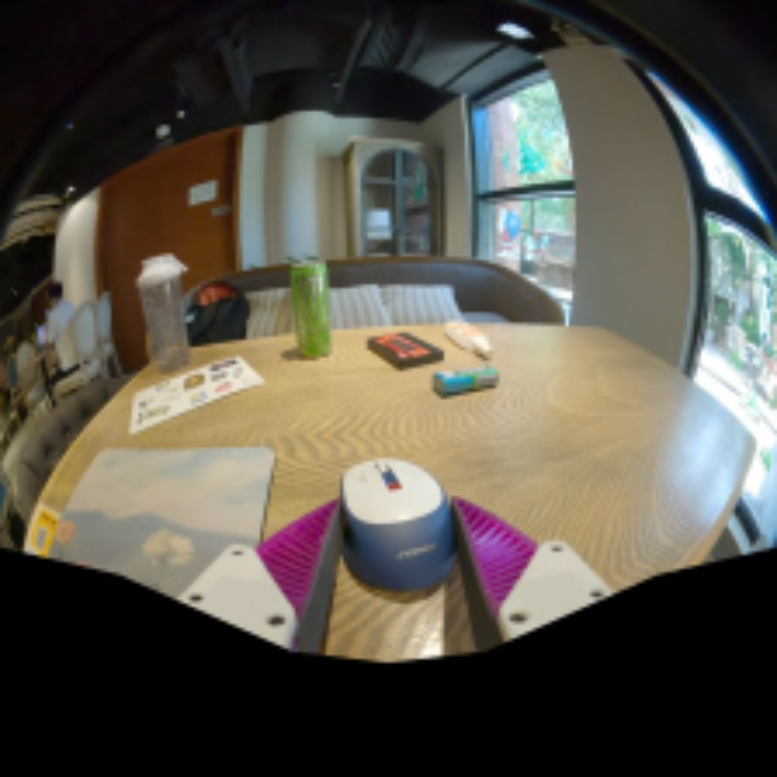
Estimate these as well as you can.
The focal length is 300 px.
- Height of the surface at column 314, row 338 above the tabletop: 34 mm
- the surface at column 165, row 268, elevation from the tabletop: 192 mm
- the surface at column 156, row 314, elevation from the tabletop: 114 mm
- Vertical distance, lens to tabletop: 176 mm
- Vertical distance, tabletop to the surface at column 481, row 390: 0 mm
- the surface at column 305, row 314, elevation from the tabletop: 75 mm
